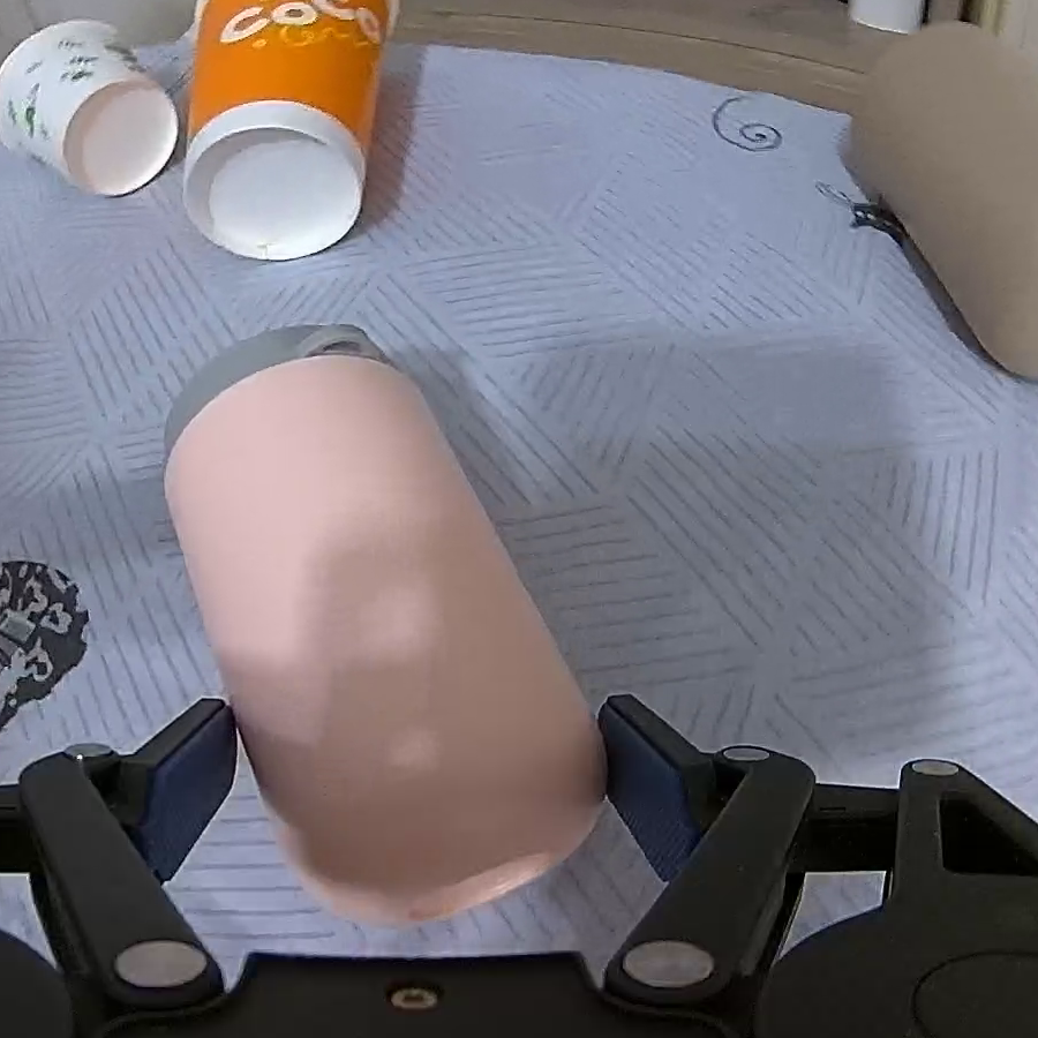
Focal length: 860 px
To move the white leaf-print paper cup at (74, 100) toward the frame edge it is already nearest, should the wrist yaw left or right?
right
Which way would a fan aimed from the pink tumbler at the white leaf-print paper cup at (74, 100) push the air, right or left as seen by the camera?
left
